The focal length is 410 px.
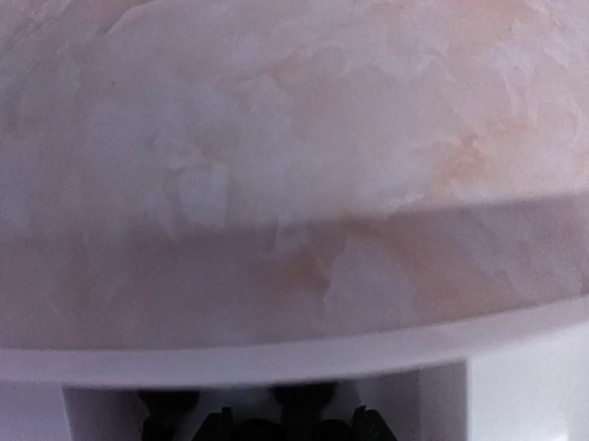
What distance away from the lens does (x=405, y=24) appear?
0.367 feet

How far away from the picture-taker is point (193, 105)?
0.356ft

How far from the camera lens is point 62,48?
0.365ft

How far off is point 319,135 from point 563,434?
11.9 cm

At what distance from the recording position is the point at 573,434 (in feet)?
0.313

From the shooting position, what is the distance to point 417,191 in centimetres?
10.6

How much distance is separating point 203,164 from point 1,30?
0.101 m

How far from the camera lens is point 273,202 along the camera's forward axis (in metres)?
0.105

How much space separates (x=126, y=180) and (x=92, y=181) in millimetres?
11

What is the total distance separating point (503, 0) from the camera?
11.4 cm

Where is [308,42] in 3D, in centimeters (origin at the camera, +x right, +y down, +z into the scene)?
(0.4, -5.2, 11.1)

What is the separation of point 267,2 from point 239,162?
2.05 inches

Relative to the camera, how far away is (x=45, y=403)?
0.097 m

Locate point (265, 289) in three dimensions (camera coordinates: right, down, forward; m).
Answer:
(-0.007, 0.018, 0.103)

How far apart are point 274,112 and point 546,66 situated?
9.2 cm

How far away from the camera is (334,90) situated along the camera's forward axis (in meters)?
0.109

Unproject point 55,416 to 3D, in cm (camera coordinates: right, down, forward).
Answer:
(-7.1, 5.8, 9.7)

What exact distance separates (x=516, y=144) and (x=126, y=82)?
11.7 cm
